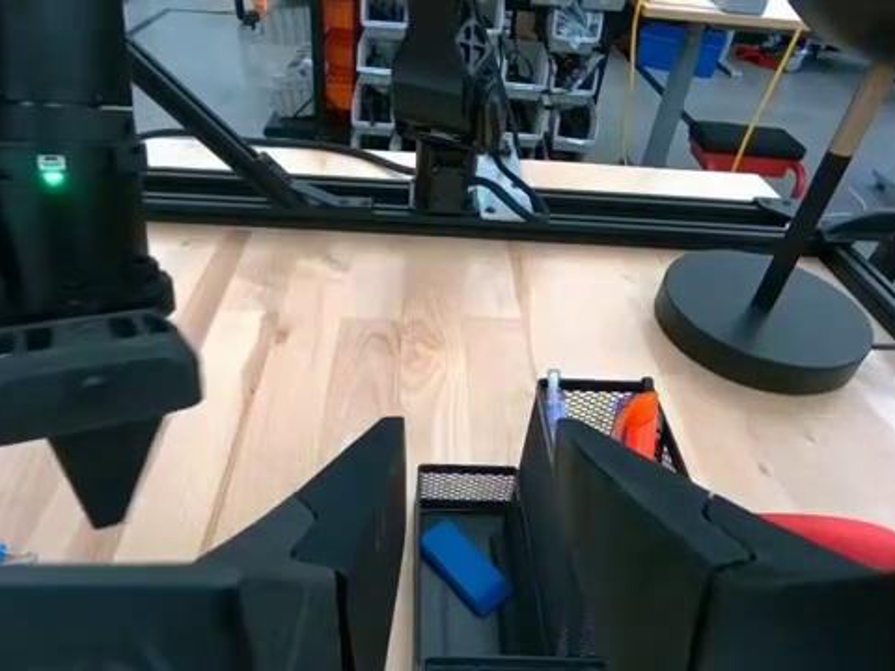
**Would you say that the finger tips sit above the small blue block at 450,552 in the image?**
Yes.

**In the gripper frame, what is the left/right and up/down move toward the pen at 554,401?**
Shift 4.9 cm right and 6.5 cm down.

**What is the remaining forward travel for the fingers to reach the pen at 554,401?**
Approximately 14.4 cm.

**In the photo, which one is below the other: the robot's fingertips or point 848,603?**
Point 848,603 appears below the robot's fingertips in the photo.

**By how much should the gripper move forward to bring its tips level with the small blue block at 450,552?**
15.0 cm or so.

